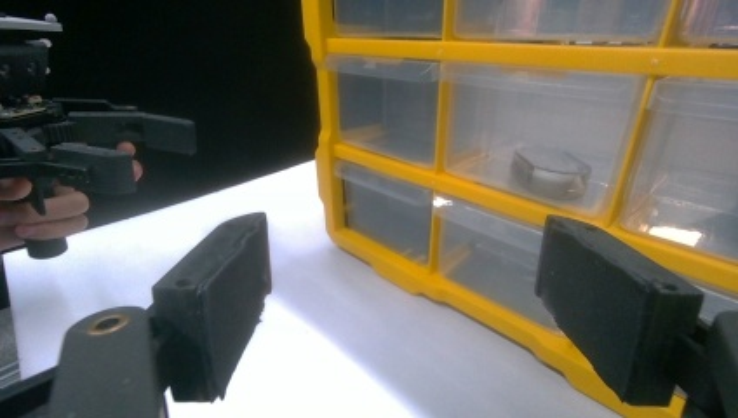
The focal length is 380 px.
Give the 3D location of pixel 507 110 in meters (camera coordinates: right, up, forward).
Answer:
(0.089, 0.063, 0.241)

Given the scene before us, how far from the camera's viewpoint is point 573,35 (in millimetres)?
199

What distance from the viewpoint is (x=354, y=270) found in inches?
15.13

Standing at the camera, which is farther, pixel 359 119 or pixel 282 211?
pixel 282 211

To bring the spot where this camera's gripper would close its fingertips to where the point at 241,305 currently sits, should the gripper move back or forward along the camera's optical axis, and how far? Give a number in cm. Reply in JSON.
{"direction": "back", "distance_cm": 3.6}

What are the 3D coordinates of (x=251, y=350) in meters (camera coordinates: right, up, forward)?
(-0.091, -0.110, 0.293)

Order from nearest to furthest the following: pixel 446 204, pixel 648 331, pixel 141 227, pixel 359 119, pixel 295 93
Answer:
pixel 648 331 < pixel 446 204 < pixel 359 119 < pixel 141 227 < pixel 295 93

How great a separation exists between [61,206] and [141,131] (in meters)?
0.074

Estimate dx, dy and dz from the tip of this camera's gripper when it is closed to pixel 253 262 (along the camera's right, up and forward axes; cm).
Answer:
(-3.4, -0.5, -3.0)

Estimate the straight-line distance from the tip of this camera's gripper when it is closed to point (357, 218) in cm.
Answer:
28.5

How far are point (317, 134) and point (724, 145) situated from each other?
0.583 meters

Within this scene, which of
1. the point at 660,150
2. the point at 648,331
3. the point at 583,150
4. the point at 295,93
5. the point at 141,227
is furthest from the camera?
the point at 295,93

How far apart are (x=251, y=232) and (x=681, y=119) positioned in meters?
0.205

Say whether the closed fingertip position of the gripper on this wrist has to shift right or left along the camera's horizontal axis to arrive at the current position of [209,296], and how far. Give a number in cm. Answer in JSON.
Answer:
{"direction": "left", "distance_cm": 3.6}

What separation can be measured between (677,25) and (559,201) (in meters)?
0.103

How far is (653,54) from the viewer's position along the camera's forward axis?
0.173 meters

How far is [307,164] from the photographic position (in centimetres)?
65.3

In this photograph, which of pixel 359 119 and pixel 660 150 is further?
pixel 359 119

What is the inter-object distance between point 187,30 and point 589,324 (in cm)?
57.6

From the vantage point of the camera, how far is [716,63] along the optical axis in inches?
6.28

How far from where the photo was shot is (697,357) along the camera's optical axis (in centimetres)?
6.1

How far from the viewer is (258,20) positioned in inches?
21.89

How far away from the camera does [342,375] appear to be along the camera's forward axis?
27.2 cm

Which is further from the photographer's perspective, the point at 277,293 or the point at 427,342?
the point at 277,293

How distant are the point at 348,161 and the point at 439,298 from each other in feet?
0.494

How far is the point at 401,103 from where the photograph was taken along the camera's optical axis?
0.986ft

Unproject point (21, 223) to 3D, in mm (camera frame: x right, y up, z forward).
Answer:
(-235, -10, 255)
